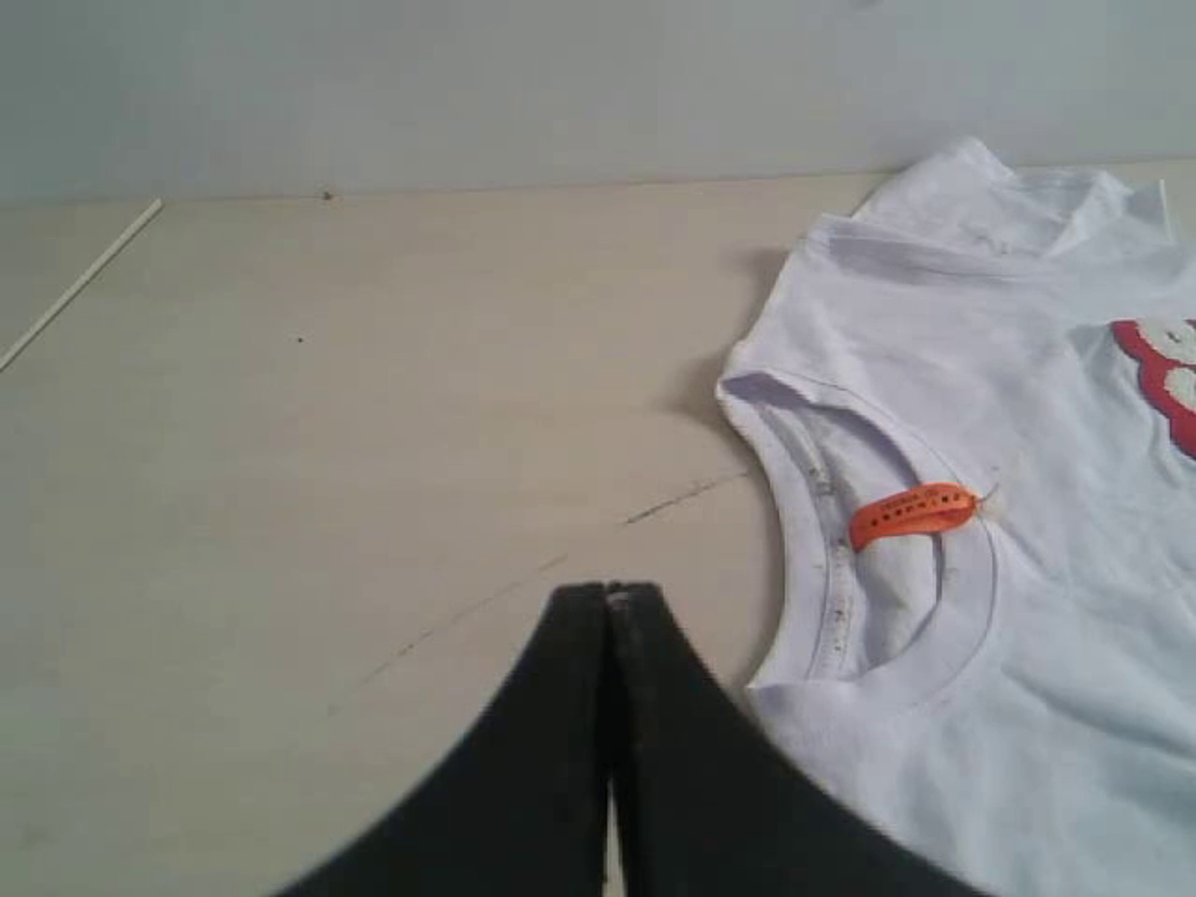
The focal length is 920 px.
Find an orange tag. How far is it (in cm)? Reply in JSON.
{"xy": [927, 509], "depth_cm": 36.1}
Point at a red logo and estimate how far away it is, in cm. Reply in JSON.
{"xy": [1161, 344], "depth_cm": 45.2}
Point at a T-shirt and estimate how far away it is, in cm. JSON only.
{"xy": [982, 683], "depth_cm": 31.0}
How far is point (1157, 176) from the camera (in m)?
0.640
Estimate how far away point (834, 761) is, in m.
0.289
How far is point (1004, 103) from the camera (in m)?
0.643
